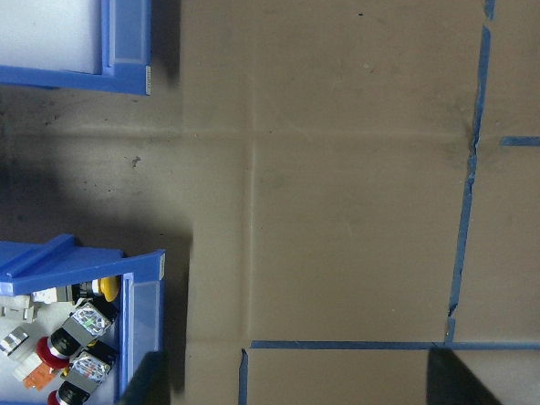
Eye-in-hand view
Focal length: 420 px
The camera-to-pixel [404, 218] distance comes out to 46.0 cm.
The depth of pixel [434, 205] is 45.8 cm.
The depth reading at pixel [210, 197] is 44.8 cm.
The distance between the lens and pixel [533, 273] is 47.8 cm.
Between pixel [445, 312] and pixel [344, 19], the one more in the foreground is pixel [344, 19].
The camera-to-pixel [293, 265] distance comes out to 46.6 cm.
